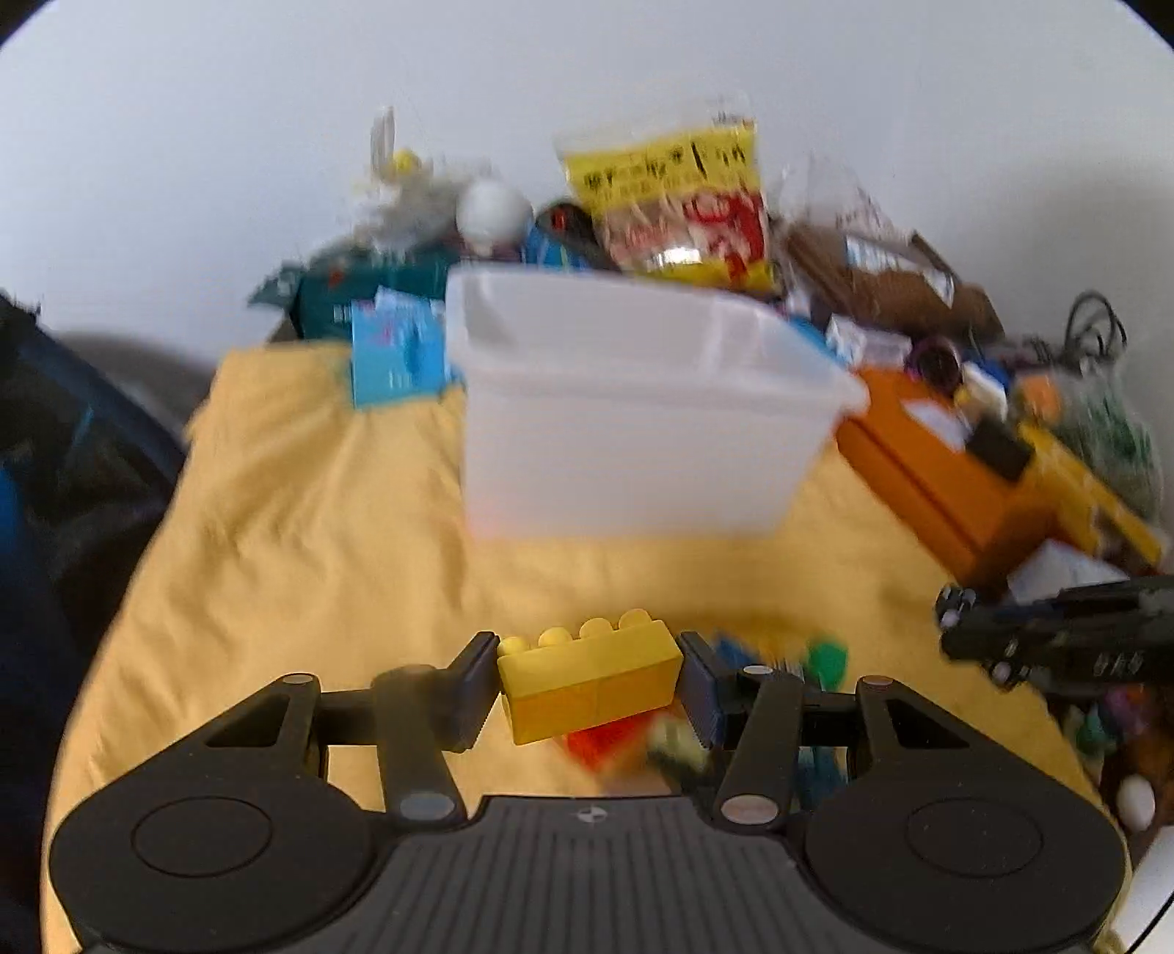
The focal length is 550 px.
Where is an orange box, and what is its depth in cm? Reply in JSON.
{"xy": [940, 470], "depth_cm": 41.6}
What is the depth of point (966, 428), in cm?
44.1
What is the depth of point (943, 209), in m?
0.63
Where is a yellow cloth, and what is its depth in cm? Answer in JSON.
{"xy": [309, 529], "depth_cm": 32.2}
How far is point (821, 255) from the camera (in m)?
0.53
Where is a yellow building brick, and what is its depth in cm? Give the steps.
Pixel: (591, 679)
Endpoints: (503, 694), (680, 654)
Size in the image = √((680 − 503)² + (694 − 654)²) = 181 px
Actual size ≈ 4.5 cm
Distance = focal length × actual size ÷ size in the image = 550 × 4.5 ÷ 181 = 13.7 cm
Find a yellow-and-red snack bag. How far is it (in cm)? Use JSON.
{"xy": [676, 206], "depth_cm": 57.9}
